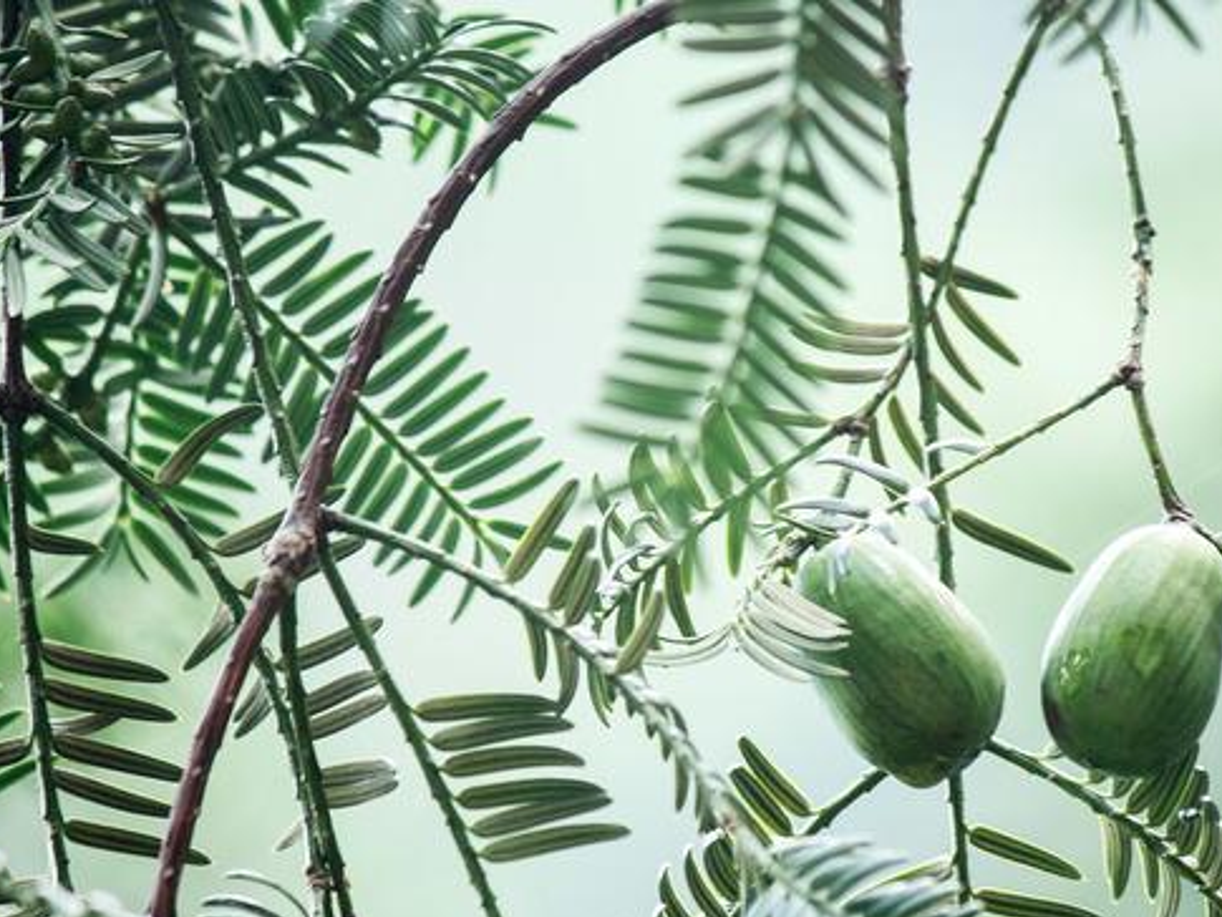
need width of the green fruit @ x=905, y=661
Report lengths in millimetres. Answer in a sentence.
To fit around the green fruit @ x=905, y=661, the fingers should spread 20 millimetres.
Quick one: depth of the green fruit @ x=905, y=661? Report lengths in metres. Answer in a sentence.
Relative to the camera, the green fruit @ x=905, y=661 sits at a depth of 0.30 metres.
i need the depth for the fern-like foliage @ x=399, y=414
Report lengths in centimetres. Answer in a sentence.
Looking through the camera, the fern-like foliage @ x=399, y=414 is about 34 centimetres away.
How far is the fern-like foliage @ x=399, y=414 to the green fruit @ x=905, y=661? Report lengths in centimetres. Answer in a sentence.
The fern-like foliage @ x=399, y=414 and the green fruit @ x=905, y=661 sit about 9 centimetres from each other.
